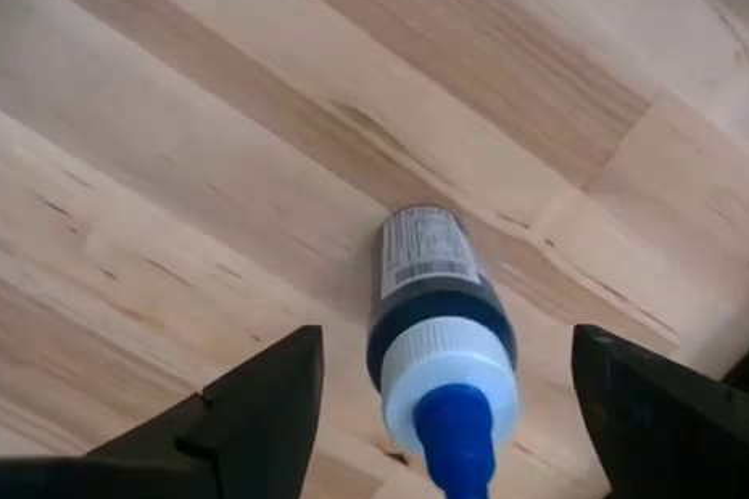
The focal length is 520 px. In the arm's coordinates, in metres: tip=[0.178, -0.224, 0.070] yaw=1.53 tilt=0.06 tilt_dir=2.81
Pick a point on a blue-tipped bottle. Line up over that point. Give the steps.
Blue-tipped bottle: at (440, 342)
Where the gripper would land: (452, 344)
Offset right in the image ≈ -0.003 m
Offset up in the image ≈ 0.005 m
Image right, in the arm's axes = (cos(yaw), sin(yaw)) = (cos(1.53), sin(1.53)) = (0.041, 0.999)
Image up, in the arm's axes = (-sin(yaw), cos(yaw)) = (-0.999, 0.041)
Move = offset right * image right + offset up * image up = -0.003 * (0.041, 0.999) + 0.005 * (-0.999, 0.041) = (-0.005, -0.003) m
Target = tip + move = (0.178, -0.224) + (-0.005, -0.003) = (0.173, -0.227) m
Length of the move = sqrt((-0.005)^2 + (-0.003)^2) = 0.006 m
Lined up to begin with (within 0.02 m)? 0.006 < 0.02, so yes
